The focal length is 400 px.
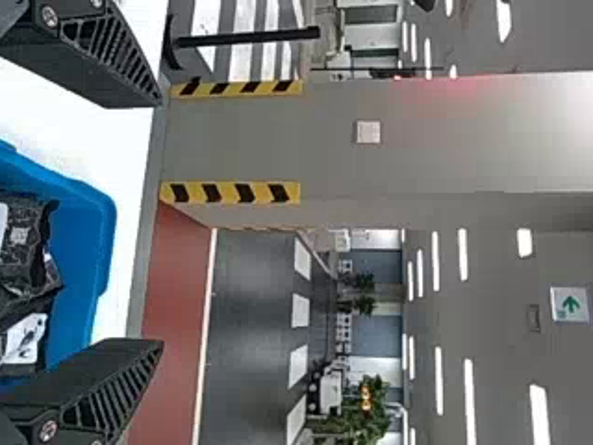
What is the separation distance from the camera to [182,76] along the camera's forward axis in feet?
8.697

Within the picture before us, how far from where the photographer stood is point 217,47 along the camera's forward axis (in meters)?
3.237

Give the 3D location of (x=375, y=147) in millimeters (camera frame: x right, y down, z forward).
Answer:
(422, -402, 2138)

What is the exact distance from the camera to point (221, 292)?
351.5 centimetres

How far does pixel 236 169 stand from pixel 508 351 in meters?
3.759

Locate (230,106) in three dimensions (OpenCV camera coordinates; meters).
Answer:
(-0.379, -0.671, 2.336)

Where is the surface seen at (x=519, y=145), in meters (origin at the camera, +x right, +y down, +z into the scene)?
(1.146, -0.396, 2.014)

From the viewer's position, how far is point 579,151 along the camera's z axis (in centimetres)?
195.9

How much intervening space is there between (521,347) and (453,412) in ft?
11.574

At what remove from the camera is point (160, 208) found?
2.466 meters

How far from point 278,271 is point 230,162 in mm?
3646

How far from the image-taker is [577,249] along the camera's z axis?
2.884 metres

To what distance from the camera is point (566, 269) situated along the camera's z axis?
120.13 inches

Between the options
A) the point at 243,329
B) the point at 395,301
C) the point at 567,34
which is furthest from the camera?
the point at 395,301

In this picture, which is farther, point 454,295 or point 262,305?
point 454,295

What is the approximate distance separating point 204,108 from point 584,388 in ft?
10.524

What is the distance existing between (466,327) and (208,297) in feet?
14.723

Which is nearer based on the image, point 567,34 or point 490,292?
point 567,34

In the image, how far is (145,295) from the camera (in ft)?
7.532

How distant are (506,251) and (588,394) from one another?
1.888 m

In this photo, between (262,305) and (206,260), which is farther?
(262,305)

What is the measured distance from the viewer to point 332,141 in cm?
218.5

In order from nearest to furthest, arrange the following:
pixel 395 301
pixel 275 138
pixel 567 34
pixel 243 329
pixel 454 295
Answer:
pixel 275 138
pixel 567 34
pixel 243 329
pixel 454 295
pixel 395 301
